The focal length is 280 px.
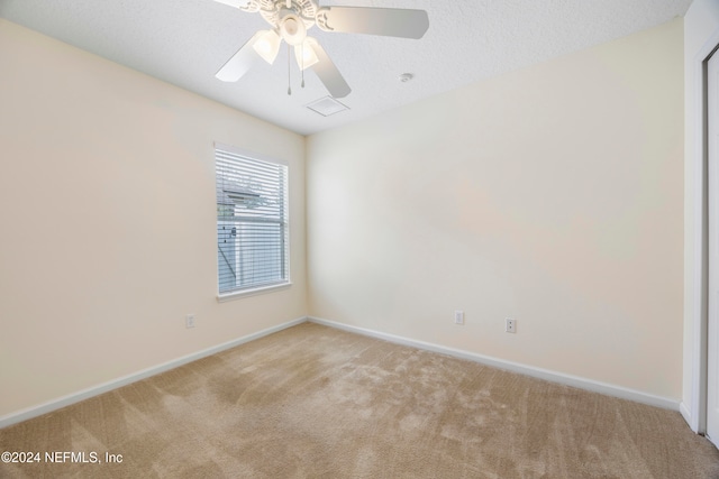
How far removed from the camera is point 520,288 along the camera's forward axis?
242 cm

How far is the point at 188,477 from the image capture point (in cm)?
143

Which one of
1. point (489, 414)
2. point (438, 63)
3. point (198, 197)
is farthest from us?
point (198, 197)

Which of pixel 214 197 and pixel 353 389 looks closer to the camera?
pixel 353 389

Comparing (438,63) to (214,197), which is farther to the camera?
(214,197)

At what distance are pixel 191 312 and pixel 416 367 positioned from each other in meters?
2.19

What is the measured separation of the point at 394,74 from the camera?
8.02 feet

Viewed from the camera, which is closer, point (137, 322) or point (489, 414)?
point (489, 414)

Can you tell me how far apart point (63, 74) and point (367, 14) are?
2.28 meters

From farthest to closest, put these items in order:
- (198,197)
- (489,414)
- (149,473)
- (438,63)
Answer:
(198,197) → (438,63) → (489,414) → (149,473)

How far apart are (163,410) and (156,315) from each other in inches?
33.5

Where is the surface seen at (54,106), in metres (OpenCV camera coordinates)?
(-2.13, -0.93, 1.98)

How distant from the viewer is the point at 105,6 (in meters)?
1.69

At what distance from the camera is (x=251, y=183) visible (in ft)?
10.8

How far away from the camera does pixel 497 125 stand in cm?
250

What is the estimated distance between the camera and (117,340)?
227 cm

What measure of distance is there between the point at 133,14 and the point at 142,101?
80 cm

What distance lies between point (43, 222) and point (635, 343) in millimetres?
4186

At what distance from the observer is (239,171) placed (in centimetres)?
316

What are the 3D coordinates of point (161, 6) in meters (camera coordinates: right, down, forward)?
(-1.18, -1.39, 1.69)

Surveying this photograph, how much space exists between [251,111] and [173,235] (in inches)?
61.0

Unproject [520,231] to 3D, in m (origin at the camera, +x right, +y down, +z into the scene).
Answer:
(1.37, -0.07, 2.41)

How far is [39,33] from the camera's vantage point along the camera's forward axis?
1915mm
